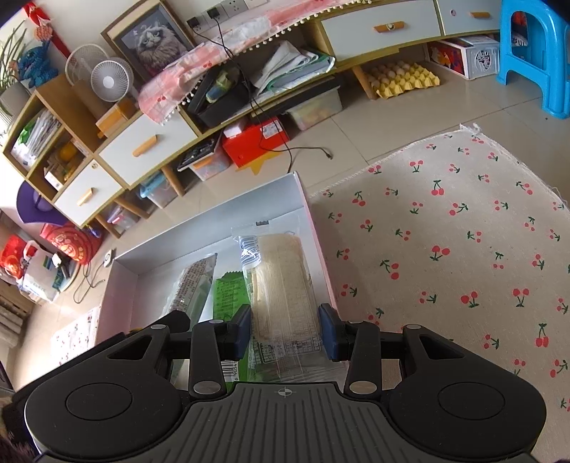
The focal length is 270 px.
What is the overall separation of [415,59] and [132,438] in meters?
1.452

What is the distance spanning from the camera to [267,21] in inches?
24.66

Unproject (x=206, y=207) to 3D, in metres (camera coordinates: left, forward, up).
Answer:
(0.291, 0.938, 0.141)

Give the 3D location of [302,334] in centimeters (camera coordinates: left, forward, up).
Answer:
(-0.8, 12.2, -4.2)

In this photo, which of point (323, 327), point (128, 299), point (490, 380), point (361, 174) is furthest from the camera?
point (128, 299)

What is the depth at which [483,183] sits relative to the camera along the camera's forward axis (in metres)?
0.185

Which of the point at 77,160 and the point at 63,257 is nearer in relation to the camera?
the point at 77,160

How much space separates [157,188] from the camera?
3.345 ft

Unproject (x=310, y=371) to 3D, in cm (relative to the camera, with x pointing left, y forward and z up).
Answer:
(-1.2, 12.0, -6.2)

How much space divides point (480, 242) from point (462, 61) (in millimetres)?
1092

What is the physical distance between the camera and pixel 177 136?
832mm

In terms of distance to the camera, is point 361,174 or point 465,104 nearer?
point 361,174

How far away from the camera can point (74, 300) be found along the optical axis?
108.9 centimetres

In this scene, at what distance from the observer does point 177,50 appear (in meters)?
0.778

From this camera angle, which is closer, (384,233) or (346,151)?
(384,233)

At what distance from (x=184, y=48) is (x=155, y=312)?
102.8 centimetres

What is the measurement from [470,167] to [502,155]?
44 mm

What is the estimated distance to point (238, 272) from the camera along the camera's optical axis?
19.8 centimetres

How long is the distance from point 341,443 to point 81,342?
0.441m

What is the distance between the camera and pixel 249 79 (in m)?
0.801

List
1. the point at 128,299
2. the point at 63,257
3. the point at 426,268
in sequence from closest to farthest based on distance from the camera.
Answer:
1. the point at 426,268
2. the point at 128,299
3. the point at 63,257

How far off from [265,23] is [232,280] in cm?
85.6

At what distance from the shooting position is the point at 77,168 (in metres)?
0.811
